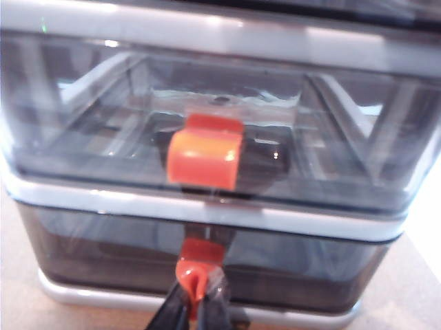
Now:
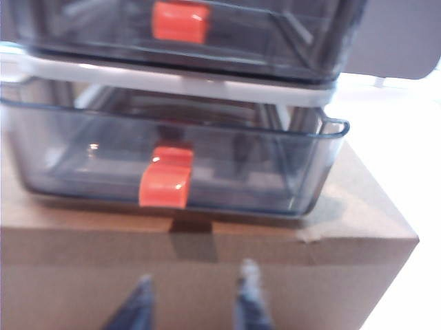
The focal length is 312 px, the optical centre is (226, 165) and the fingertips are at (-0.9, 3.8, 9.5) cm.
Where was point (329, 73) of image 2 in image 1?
[397, 200]
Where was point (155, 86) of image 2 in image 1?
[171, 214]
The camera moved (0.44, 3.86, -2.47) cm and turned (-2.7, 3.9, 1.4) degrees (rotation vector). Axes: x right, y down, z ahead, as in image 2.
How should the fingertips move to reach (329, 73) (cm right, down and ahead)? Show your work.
Same point in image 1: (397, 200)
Lens distortion: small
Corrected for the turn = (397, 200) rotated by (2.7, -3.9, -1.4) degrees = (370, 180)
Disparity in y = 180 - 73 = 107 px
Pixels from centre = 180 - 165 = 15 px
Depth = (focal length × move down - pixels from centre × move ahead) / disparity = (312 × 3.86 - 15 × (-2.47)) / 107 = (1204.32 - (-37.05)) / 107 = 1241.37 / 107 = 11.6 cm
Right of the camera = (x - centre x) × depth / focal length = (329 - 226) × 11.6 / 312 = 3.8 cm
Down from the camera = (y - centre y) × depth / focal length = (73 - 165) × 11.6 / 312 = -3.4 cm
Offset = (right, down, depth) - fingertips = (3.8, -3.4, 11.6) - (-0.9, 3.8, 9.5) = (4.7, -7.2, 2.1) cm
Between the fingers? no
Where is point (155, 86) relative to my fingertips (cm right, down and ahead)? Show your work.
Same point in image 1: (171, 214)
Lens distortion: small
Corrected for the turn = (171, 214) rotated by (2.7, -3.9, -1.4) degrees = (150, 201)
Disparity in y = 201 - 86 = 115 px
Pixels from centre = 201 - 165 = 36 px
Depth = (focal length × move down - pixels from centre × move ahead) / disparity = (312 × 3.86 - 36 × (-2.47)) / 115 = (1204.32 - (-88.92)) / 115 = 1293.24 / 115 = 11.2 cm
Right of the camera = (x - centre x) × depth / focal length = (155 - 226) × 11.2 / 312 = -2.5 cm
Down from the camera = (y - centre y) × depth / focal length = (86 - 165) × 11.2 / 312 = -2.8 cm
Offset = (right, down, depth) - fingertips = (-2.5, -2.8, 11.2) - (-0.9, 3.8, 9.5) = (-1.6, -6.6, 1.7) cm
Between the fingers? no
